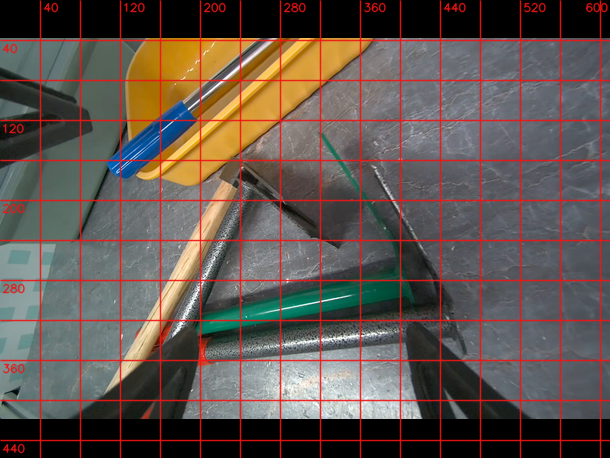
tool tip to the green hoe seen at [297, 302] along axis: 3.3in.
